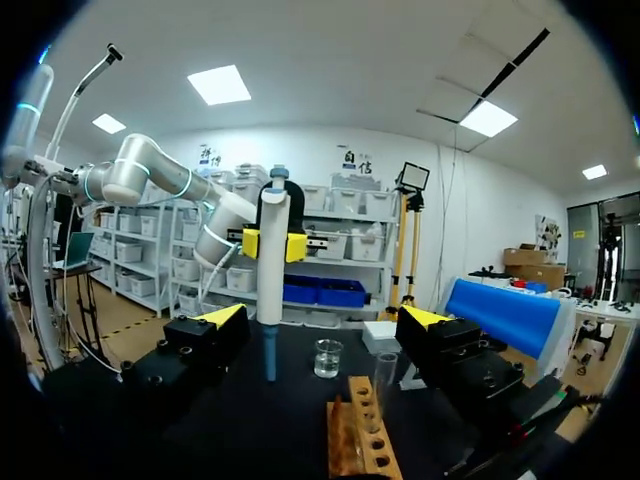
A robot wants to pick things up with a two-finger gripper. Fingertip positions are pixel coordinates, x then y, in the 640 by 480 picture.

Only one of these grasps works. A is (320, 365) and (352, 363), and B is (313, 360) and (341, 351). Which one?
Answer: B

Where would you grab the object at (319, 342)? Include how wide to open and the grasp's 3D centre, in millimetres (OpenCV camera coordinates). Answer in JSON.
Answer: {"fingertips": [[310, 353], [345, 356]], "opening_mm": 84, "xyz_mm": [8, 287, 438]}

